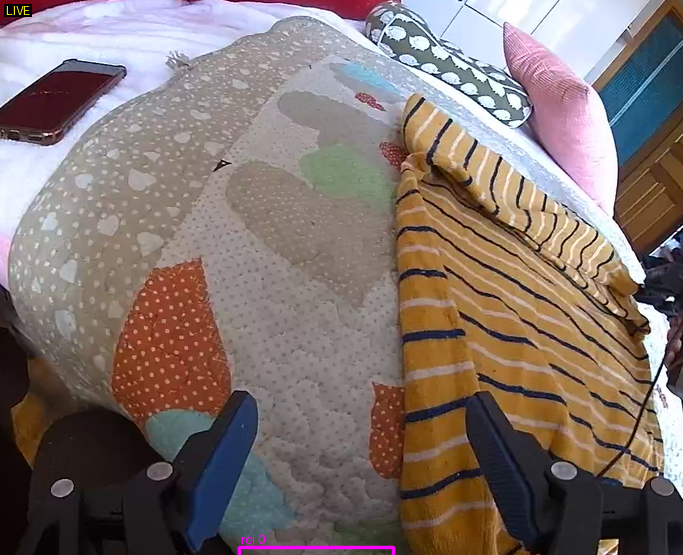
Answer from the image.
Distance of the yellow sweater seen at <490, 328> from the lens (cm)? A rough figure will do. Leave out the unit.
24

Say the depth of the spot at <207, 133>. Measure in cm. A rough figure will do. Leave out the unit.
25

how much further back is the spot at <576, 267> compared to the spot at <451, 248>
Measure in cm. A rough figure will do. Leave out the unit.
10

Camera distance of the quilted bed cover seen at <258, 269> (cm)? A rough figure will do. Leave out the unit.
20

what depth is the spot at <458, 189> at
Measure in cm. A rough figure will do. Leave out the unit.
34

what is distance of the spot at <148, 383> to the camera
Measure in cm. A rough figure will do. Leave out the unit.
15

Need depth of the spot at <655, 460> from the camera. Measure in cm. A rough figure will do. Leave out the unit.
24

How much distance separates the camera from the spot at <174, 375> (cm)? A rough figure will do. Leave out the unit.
15

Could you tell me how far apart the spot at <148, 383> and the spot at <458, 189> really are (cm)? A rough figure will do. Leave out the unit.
31

